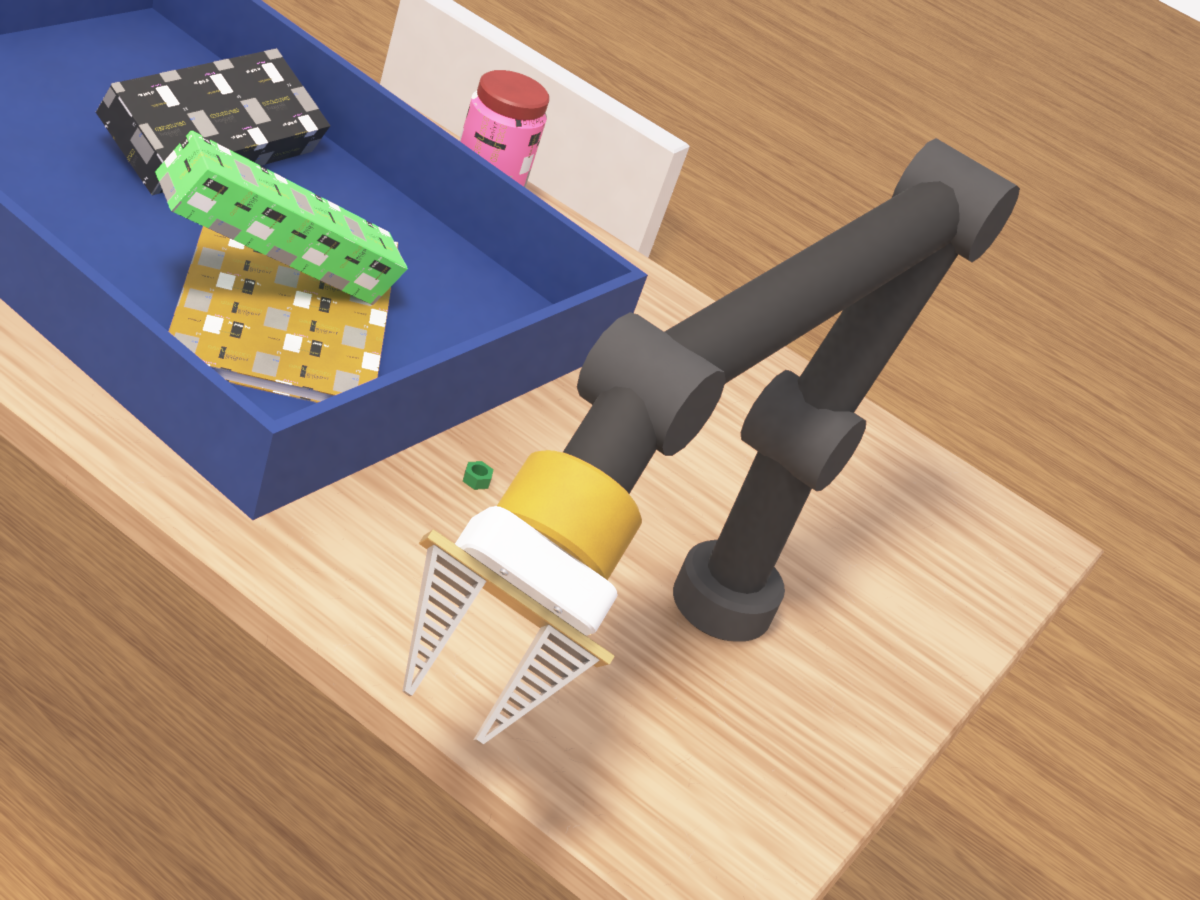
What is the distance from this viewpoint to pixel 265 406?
1.237m

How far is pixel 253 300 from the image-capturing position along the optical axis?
1312mm

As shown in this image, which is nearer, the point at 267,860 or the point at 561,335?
the point at 561,335

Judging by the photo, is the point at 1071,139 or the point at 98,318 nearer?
the point at 98,318

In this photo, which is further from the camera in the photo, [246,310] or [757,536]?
[246,310]

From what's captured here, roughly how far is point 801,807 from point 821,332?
215.7cm

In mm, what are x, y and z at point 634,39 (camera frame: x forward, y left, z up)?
(3950, -78, 930)

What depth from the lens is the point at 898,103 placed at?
13.496 feet

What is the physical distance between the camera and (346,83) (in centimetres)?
151.8

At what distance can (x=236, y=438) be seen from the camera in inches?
44.42

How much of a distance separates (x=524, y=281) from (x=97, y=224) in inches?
13.65

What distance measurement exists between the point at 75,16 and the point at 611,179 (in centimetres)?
148.6

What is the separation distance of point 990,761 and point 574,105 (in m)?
1.295

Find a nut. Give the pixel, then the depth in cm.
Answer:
(478, 475), 123.6 cm

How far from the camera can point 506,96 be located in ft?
4.780

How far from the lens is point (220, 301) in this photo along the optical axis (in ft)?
4.262

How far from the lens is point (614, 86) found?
12.236ft

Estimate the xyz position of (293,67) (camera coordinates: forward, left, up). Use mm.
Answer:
(1552, 273, 341)
